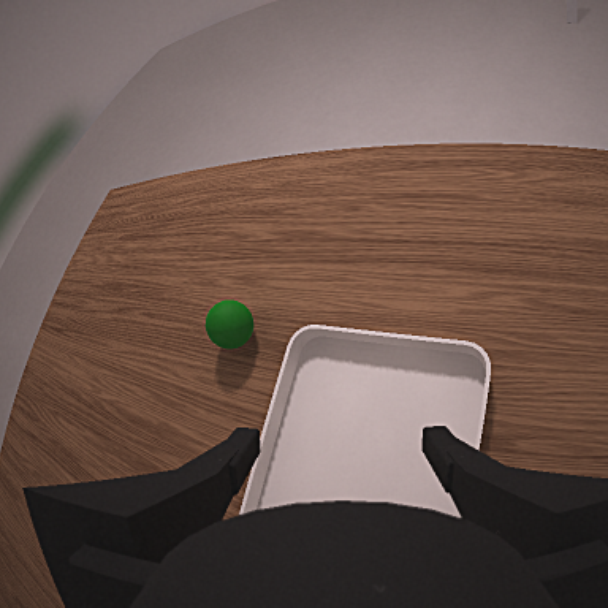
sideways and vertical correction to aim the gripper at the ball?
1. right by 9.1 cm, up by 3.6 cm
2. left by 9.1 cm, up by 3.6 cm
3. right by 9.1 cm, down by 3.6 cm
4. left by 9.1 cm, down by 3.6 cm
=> 2. left by 9.1 cm, up by 3.6 cm
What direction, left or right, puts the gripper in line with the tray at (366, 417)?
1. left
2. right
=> 2. right
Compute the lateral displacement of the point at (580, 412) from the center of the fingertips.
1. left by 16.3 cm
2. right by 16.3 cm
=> 2. right by 16.3 cm
